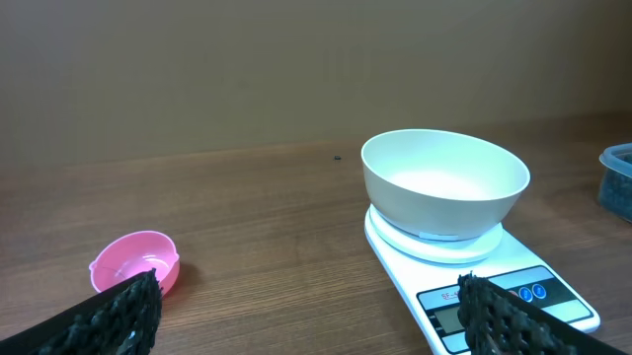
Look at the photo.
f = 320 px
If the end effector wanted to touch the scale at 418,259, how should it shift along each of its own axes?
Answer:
right 10.1 cm, down 13.9 cm, forward 17.8 cm
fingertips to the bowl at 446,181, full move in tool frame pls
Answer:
right 16.6 cm, down 11.1 cm, forward 29.3 cm
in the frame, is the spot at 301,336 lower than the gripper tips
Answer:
yes
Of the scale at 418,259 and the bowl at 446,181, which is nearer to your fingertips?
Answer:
scale
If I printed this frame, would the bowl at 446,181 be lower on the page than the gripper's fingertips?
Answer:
no
